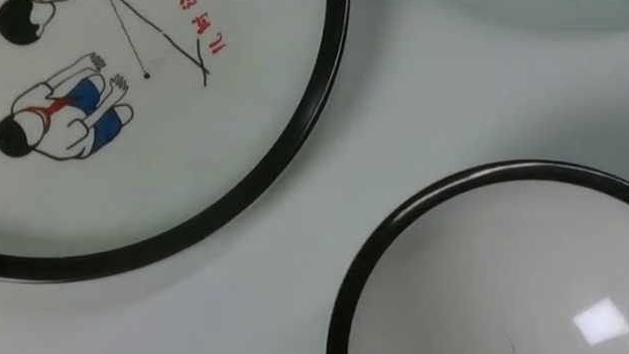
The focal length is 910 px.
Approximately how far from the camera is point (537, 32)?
1.034 feet

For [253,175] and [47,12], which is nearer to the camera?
[253,175]

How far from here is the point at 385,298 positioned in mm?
262

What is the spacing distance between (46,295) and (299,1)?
0.422 ft

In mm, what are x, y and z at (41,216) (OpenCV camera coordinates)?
(-89, 13, 297)

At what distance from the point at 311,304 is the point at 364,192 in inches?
1.63

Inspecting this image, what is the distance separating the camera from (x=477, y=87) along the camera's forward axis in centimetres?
31.2

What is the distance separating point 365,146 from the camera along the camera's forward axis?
12.13 inches

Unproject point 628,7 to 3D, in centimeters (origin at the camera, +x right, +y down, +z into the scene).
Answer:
(10.7, -5.8, 31.7)

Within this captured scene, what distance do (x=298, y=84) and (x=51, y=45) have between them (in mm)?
86

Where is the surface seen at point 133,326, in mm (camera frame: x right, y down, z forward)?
(-60, 49, 297)

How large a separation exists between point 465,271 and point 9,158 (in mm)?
153

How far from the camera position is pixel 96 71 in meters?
0.31

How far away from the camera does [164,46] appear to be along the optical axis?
31.0 cm

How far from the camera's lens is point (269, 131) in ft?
0.97

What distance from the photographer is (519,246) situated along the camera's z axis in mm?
275

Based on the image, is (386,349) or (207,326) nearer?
(386,349)

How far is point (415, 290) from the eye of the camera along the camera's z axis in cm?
27.5

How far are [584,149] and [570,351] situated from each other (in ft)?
0.23

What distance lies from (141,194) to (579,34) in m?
0.16

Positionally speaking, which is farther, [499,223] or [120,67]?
[120,67]
